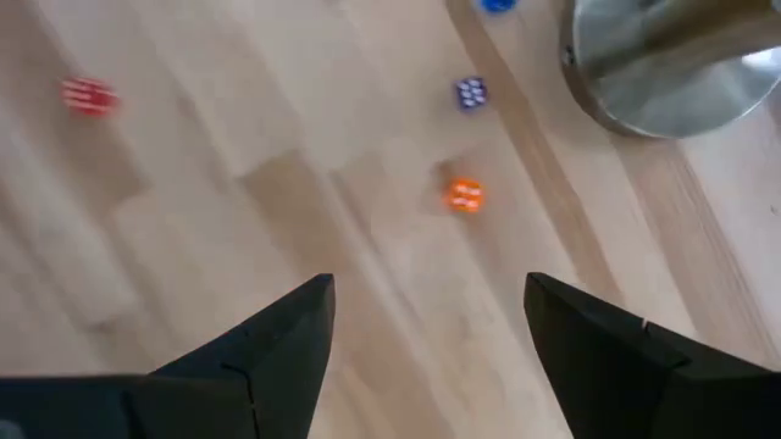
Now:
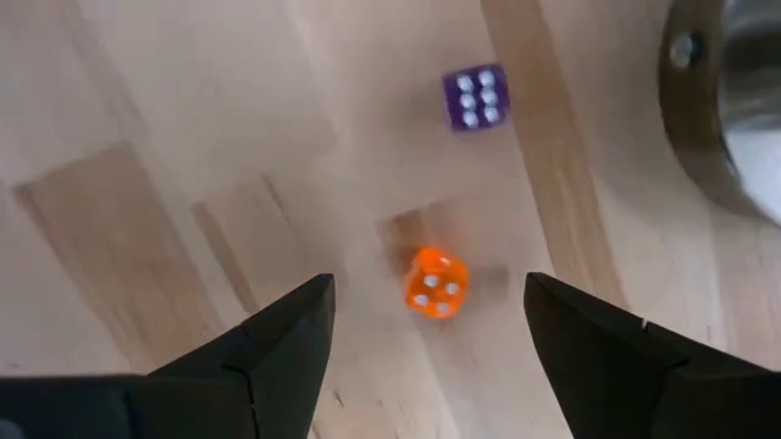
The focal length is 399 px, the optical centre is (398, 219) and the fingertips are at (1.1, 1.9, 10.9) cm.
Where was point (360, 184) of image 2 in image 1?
[417, 148]
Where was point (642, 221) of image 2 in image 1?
[573, 146]
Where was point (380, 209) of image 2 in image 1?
[429, 161]
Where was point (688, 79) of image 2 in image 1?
[572, 71]
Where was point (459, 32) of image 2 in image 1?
[456, 61]
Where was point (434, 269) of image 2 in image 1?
[463, 187]
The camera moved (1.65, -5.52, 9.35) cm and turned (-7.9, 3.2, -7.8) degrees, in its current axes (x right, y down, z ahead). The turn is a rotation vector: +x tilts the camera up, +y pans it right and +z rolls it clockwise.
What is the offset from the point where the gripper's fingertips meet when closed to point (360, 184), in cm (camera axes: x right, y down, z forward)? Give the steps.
Same point in image 1: (417, 148)
Lens distortion: small
With the camera's turn undone = (417, 148) rotated by (7.9, -3.2, 7.8) degrees = (409, 92)
Parallax in y = 92 - 184 = -92 px
Pixels from centre = 92 - 219 = -127 px
Depth = (focal length * move down - pixels from centre * move ahead) / parallax = (399 * (-5.52) - (-127) * 9.35) / (-92) = (-2202.48 - (-1187.45)) / (-92) = -1015.03 / (-92) = 11.0 cm
Right of the camera = (x - centre x) * depth / focal length = (360 - 398) * 11.0 / 399 = -1.0 cm
Down from the camera = (y - centre y) * depth / focal length = (184 - 219) * 11.0 / 399 = -1.0 cm
From the fingertips = (right, down, depth) - fingertips = (-1.0, -1.0, 11.0) - (1.1, 1.9, 10.9) = (-2.1, -2.9, 0.1) cm
Between the fingers? no
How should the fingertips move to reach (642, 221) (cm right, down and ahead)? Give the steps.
Same point in image 1: (573, 146)
Lens distortion: small
With the camera's turn undone = (573, 146) rotated by (7.9, -3.2, 7.8) degrees = (564, 113)
Parallax in y = 113 - 221 = -108 px
Pixels from centre = 113 - 219 = -106 px
Depth = (focal length * move down - pixels from centre * move ahead) / parallax = (399 * (-5.52) - (-106) * 9.35) / (-108) = (-2202.48 - (-991.1)) / (-108) = -1211.38 / (-108) = 11.2 cm
Right of the camera = (x - centre x) * depth / focal length = (642 - 398) * 11.2 / 399 = 6.8 cm
Down from the camera = (y - centre y) * depth / focal length = (221 - 219) * 11.2 / 399 = 0.1 cm
From the fingertips = (right, down, depth) - fingertips = (6.8, 0.1, 11.2) - (1.1, 1.9, 10.9) = (5.7, -1.8, 0.3) cm
Between the fingers? no
